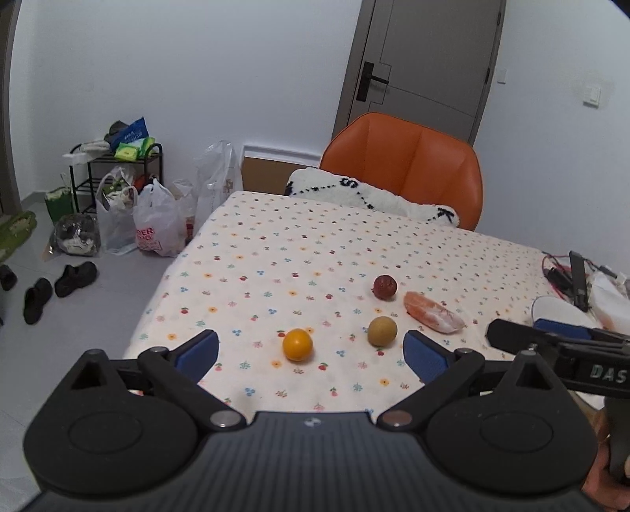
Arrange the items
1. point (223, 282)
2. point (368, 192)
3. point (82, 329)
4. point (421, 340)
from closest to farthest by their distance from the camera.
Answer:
1. point (421, 340)
2. point (223, 282)
3. point (368, 192)
4. point (82, 329)

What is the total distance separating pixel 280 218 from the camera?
42.3 centimetres

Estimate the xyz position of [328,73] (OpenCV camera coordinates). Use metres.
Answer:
(0.094, -1.035, 1.361)

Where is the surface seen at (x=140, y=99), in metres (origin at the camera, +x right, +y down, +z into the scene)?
(-1.035, -0.991, 1.340)

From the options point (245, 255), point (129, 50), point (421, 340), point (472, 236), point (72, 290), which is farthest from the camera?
point (129, 50)

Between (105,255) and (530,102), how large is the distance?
2415mm

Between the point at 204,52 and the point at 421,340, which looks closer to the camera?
the point at 421,340

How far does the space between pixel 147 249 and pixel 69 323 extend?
0.575m

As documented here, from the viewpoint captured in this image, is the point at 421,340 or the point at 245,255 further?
the point at 245,255

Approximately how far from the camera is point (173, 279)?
0.898 ft

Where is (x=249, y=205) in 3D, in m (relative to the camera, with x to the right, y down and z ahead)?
(-0.096, -0.089, 0.441)

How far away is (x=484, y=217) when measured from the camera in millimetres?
1456

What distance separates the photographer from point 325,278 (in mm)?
325

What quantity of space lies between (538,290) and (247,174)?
151.9 centimetres

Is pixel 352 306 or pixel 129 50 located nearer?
pixel 352 306

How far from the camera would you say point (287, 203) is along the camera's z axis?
0.471 metres

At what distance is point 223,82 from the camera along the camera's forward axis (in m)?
1.355

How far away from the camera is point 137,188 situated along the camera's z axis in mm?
1397

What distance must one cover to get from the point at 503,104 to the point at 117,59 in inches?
91.16

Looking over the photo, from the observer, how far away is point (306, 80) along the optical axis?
1382 mm

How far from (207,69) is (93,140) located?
3.031 feet

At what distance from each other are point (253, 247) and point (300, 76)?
1.429 metres

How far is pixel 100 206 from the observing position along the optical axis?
125.3 cm
